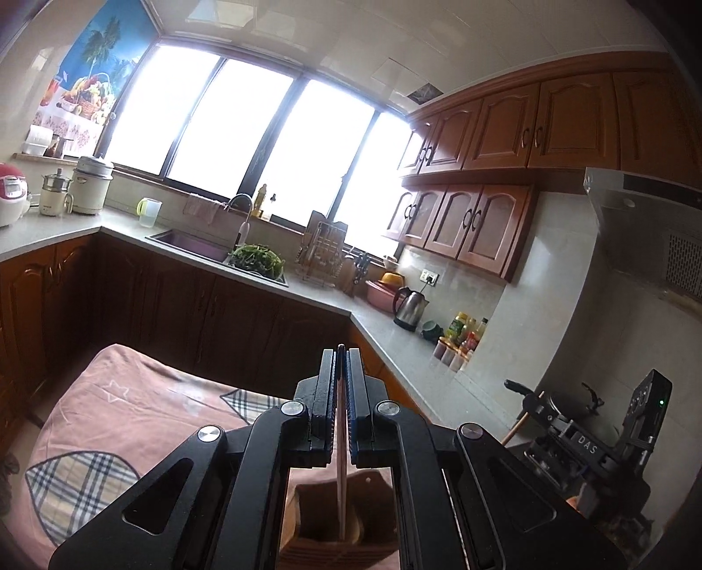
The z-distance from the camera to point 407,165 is 1.69 meters.
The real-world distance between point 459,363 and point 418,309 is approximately 0.51 meters.
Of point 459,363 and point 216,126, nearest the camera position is point 459,363.
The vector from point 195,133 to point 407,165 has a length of 1.58 meters.
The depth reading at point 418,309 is 1.55 meters.
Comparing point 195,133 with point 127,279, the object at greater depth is point 195,133.
